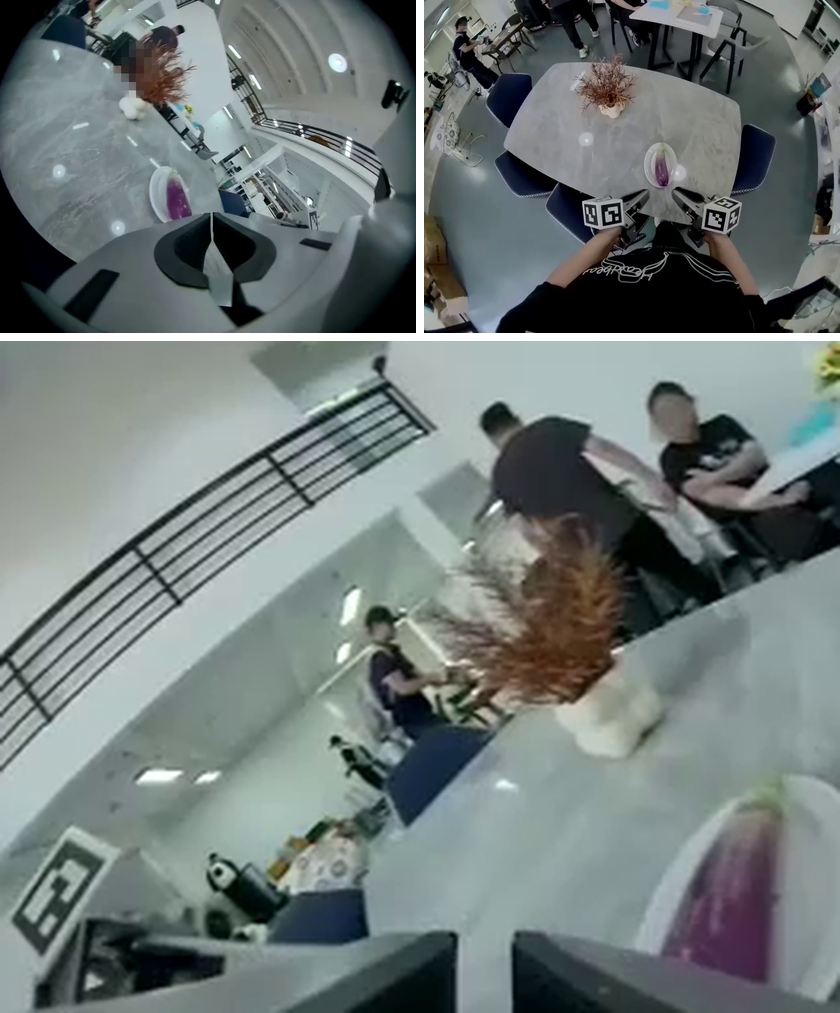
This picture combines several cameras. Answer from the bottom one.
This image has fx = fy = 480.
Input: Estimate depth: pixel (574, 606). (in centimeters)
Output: 44.8 cm or so.
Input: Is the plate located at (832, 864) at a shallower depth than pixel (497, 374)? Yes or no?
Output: yes
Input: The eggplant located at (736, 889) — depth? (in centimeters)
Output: 18.9 cm or so.
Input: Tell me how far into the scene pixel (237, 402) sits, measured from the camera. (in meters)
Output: Roughly 4.702 m.
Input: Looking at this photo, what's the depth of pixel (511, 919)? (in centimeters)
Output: Pixel (511, 919) sits about 39.4 cm away.
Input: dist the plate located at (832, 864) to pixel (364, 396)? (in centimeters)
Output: I'd say 586.5 cm.
